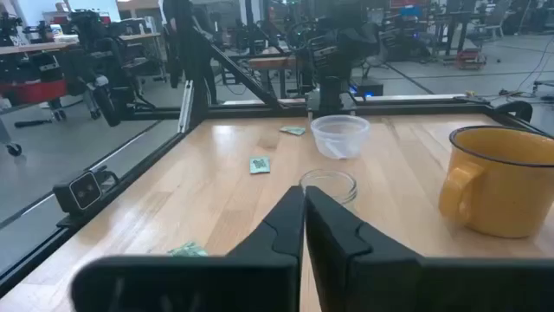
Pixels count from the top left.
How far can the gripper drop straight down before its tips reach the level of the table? The fingertips are 164 millimeters off the table.
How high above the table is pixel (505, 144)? Measured up from the table, pixel (505, 144) is at 76 millimeters.
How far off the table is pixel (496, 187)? Measured up from the table, pixel (496, 187) is at 66 millimeters.
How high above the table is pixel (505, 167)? Measured up from the table, pixel (505, 167) is at 88 millimeters.
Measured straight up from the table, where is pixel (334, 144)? Measured up from the table, pixel (334, 144) is at 28 millimeters.
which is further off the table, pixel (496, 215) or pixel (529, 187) Of pixel (496, 215) and pixel (529, 187), pixel (529, 187) is higher.
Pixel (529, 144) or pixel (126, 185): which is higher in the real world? Of pixel (529, 144) and pixel (126, 185), pixel (529, 144) is higher.
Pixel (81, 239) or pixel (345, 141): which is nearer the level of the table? Of pixel (81, 239) and pixel (345, 141), pixel (81, 239) is lower.
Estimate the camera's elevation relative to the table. The lens's height over the table is 228 millimeters.
